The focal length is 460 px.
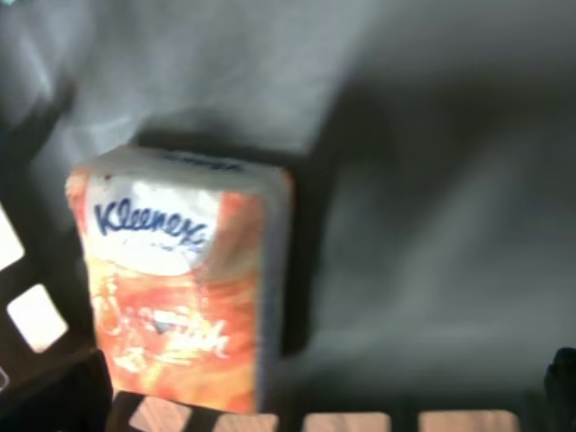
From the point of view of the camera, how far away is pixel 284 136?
0.13 meters

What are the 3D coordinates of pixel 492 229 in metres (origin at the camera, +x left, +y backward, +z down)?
(-0.056, -0.121, 0.004)

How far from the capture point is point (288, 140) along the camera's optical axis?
128 millimetres

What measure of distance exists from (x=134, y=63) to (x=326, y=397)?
11.8 cm

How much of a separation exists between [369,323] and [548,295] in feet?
0.17

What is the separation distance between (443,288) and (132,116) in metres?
0.11

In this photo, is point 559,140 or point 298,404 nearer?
point 559,140

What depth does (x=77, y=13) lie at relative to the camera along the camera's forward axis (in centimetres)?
13.0

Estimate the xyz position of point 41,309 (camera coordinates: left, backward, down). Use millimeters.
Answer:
(78, -149, 30)

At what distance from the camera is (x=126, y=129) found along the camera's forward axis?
14.1 cm

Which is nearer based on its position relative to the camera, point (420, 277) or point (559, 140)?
point (559, 140)

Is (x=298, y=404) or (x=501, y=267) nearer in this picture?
(x=501, y=267)

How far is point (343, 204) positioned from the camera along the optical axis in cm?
13.0

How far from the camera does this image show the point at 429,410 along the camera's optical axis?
137 mm

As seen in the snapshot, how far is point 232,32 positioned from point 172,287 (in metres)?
0.07

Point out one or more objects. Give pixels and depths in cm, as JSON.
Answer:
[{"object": "Kleenex pack", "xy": [183, 277], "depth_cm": 11.9}, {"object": "basket", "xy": [504, 172], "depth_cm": 11.5}]

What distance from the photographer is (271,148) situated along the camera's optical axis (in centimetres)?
13.1

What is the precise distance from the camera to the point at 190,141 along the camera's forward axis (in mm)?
137
